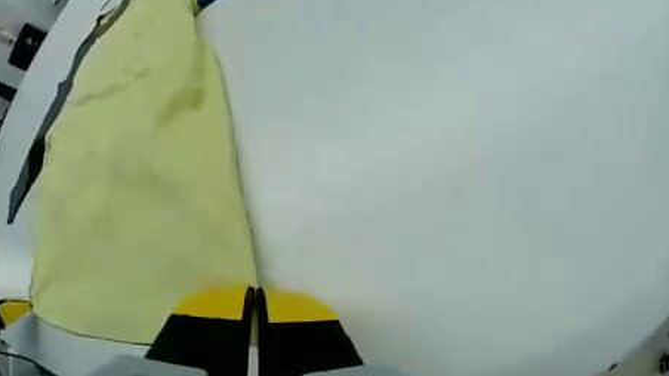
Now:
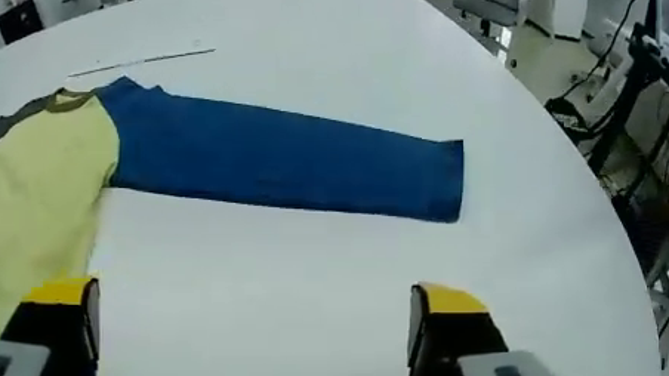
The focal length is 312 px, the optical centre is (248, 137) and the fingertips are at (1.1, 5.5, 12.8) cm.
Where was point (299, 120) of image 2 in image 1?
out of view
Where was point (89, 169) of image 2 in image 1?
[171, 22]
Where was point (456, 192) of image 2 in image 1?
out of view
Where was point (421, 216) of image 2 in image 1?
out of view
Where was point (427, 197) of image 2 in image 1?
out of view
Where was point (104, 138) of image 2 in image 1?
out of view
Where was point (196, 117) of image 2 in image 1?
out of view
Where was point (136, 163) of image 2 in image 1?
out of view
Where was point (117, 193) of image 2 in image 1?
[211, 8]
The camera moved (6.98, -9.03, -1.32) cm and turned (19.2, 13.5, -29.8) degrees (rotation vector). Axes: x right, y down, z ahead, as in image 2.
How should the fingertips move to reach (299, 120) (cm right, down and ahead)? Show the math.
In image 1: out of view, so can't triangulate
Depth ≈ 30.0 cm
Right of the camera = (x - centre x) · depth / focal length = (299 - 248) · 30.0 / 312 = 4.9 cm
Down from the camera = (y - centre y) · depth / focal length = (120 - 137) · 30.0 / 312 = -1.6 cm
Offset = (right, down, depth) - fingertips = (4.9, -1.6, 30.0) - (1.1, 5.5, 12.8) = (3.8, -7.1, 17.2) cm
Between the fingers? no
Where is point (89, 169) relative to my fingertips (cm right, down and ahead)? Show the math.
In image 1: (171, 22)
Lens distortion: too large to triangulate
Depth ≈ 27.6 cm
Right of the camera ≈ -15.6 cm
Down from the camera ≈ 3.1 cm
Offset = (right, down, depth) - fingertips = (-15.6, 3.1, 27.6) - (1.1, 5.5, 12.8) = (-16.7, -2.4, 14.8) cm
Between the fingers? no
